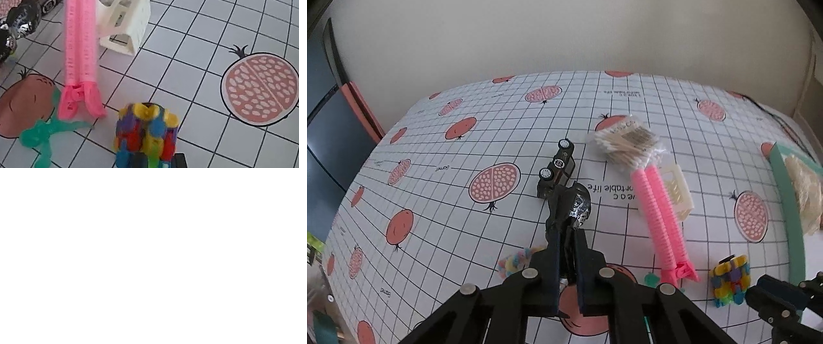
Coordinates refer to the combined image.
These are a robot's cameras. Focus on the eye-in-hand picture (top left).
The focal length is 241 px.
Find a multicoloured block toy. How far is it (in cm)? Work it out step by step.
Location: (146, 133)
Edges: (114, 134), (176, 145)
Span in the image = sqrt((176 - 114)^2 + (145 - 134)^2) = 63 px
Physical span: about 3.6 cm
Distance from the camera = focal length * physical span / span in the image = 241 * 3.6 / 63 = 13.8 cm
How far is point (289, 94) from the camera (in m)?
0.169
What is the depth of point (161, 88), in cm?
18.3
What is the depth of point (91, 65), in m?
0.165
